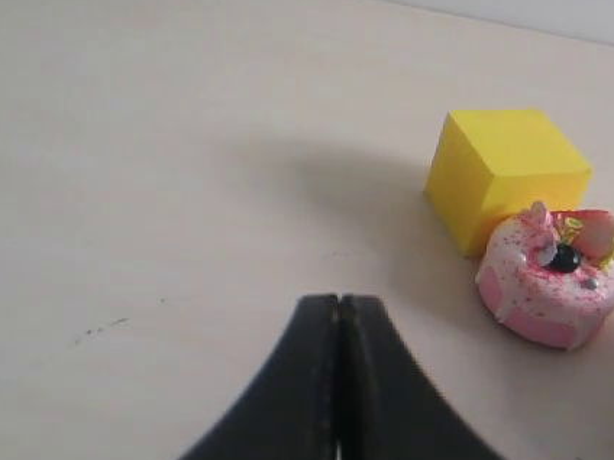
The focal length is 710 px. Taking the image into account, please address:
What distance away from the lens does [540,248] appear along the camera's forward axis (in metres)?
0.333

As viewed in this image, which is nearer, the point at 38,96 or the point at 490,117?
the point at 490,117

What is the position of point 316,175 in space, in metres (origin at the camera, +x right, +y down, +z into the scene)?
(0.006, -0.033, 0.434)

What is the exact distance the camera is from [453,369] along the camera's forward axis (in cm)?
33.3

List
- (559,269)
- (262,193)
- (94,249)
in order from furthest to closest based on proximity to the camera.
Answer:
(262,193) > (94,249) > (559,269)

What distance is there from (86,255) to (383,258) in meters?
0.152

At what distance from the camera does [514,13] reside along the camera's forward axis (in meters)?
0.648

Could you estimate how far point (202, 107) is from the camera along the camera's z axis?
0.476m

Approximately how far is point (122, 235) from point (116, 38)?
8.63 inches

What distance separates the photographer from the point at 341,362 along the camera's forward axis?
9.7 centimetres

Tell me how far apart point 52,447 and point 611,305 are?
24.5 cm

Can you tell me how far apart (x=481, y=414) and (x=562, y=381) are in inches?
1.87

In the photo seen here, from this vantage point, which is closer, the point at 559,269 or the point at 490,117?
the point at 559,269

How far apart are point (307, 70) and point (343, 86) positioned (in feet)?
0.109

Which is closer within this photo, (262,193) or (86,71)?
(262,193)

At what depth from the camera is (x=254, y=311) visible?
348 millimetres

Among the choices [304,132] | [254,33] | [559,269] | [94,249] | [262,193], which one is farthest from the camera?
[254,33]

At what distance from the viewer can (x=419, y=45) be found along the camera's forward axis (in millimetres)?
596

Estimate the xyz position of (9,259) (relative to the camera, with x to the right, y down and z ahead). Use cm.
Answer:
(-14.3, 1.4, 35.7)

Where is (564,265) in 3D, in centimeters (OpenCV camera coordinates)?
(11.8, 1.6, 32.7)

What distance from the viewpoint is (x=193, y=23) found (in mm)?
568

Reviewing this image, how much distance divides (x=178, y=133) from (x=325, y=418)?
38.4 centimetres

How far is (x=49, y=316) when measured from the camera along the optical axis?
1.093 feet
